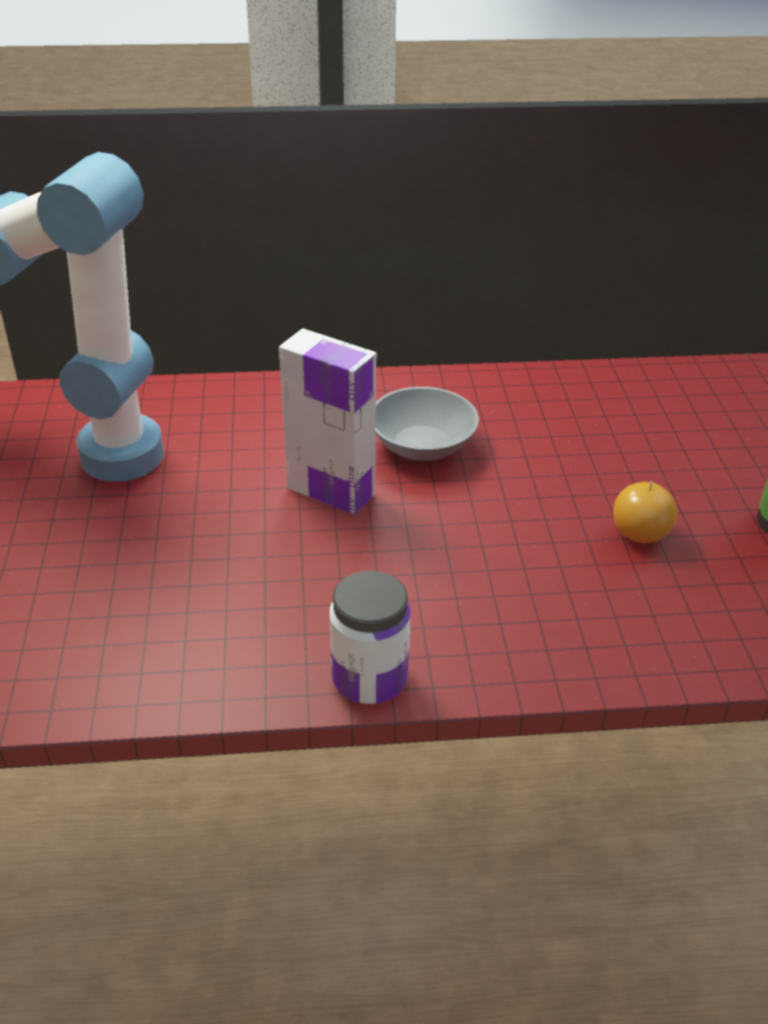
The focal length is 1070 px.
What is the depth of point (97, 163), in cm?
99.6
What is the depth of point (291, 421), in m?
1.106
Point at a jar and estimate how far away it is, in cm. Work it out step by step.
Pixel: (369, 636)
Edge pixels: (370, 571), (370, 702)
Size in the image = 702 − 571 = 131 px
True size ≈ 11.5 cm
Distance from the camera = focal length × true size ÷ size in the image = 1070 × 11.5 ÷ 131 = 93.9 cm
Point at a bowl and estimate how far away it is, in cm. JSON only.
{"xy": [424, 422], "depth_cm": 125.7}
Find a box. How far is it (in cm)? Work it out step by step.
Pixel: (329, 419)
Edge pixels: (283, 422), (375, 422)
Size in the image = 375 − 283 = 92 px
True size ≈ 9.7 cm
Distance from the camera = focal length × true size ÷ size in the image = 1070 × 9.7 ÷ 92 = 112.8 cm
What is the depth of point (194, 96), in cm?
455.7
